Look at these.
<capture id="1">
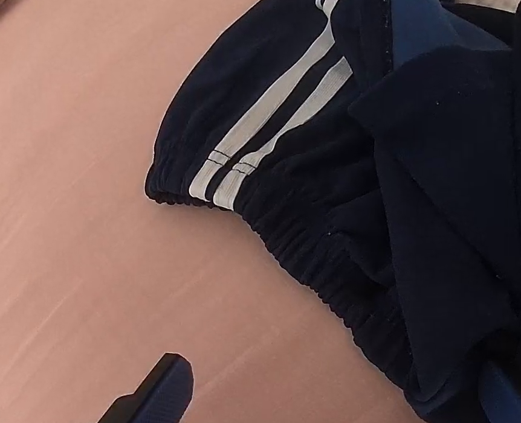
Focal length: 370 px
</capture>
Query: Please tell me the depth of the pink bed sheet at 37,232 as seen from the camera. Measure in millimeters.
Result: 174 millimeters
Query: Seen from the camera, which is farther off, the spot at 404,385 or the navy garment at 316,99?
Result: the navy garment at 316,99
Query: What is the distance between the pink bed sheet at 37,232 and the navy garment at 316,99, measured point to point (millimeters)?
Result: 155 millimeters
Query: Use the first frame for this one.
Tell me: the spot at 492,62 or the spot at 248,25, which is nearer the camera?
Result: the spot at 492,62
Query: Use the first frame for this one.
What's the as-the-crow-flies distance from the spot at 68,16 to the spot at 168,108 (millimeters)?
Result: 197 millimeters
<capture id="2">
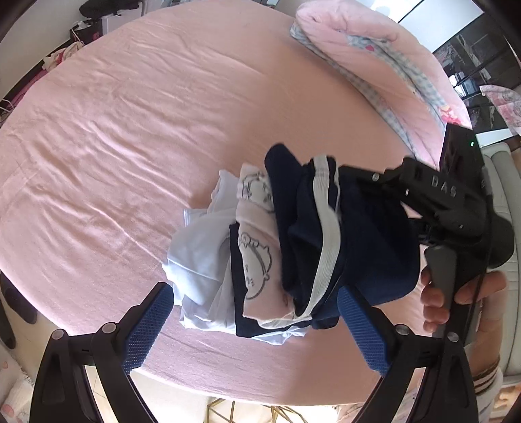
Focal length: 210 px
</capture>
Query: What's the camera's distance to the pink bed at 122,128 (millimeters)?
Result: 256 millimeters
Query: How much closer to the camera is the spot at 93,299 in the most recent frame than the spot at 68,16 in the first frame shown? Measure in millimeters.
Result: 85 millimeters
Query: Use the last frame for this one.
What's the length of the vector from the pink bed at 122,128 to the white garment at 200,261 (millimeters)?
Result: 256 millimeters
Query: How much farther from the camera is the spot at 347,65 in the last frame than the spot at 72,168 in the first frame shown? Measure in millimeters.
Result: 334 millimeters
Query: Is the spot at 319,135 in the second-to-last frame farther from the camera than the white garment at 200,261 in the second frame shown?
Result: no
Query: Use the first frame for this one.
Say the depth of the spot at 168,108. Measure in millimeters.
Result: 173 millimeters
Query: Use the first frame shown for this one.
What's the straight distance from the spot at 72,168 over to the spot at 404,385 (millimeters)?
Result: 190 millimeters
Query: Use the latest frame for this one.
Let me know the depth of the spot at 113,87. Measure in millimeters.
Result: 268 millimeters
